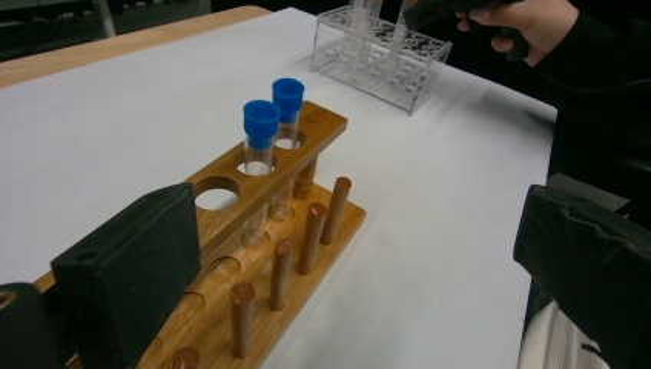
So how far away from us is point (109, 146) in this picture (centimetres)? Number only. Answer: 29.1
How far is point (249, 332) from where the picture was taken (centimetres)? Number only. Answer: 15.5
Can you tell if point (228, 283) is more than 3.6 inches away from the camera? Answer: Yes.
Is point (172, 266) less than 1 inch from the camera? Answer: No.
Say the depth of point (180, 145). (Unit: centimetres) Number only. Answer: 30.8
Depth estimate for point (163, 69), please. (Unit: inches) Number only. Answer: 15.9
